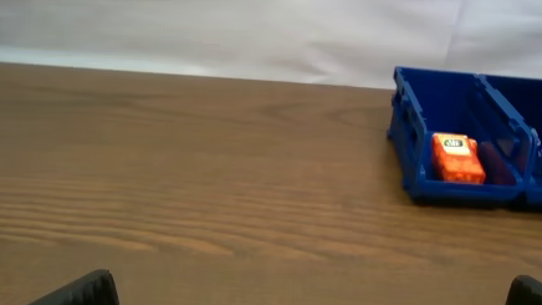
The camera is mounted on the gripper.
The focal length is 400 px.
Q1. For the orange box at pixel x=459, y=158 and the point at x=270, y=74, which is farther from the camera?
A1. point at x=270, y=74

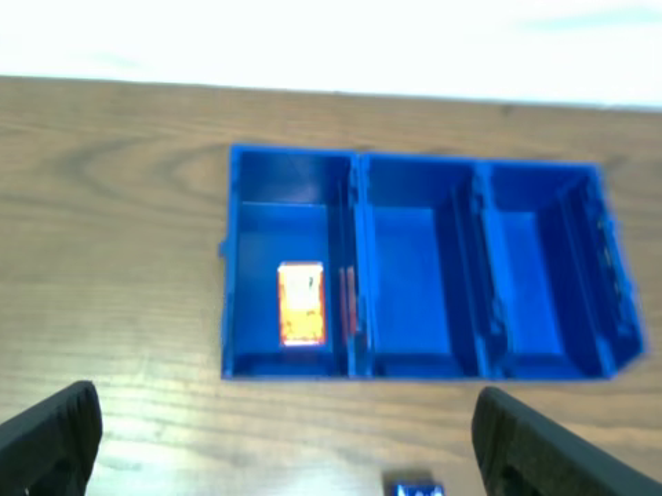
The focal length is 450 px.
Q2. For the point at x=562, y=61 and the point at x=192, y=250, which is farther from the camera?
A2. point at x=562, y=61

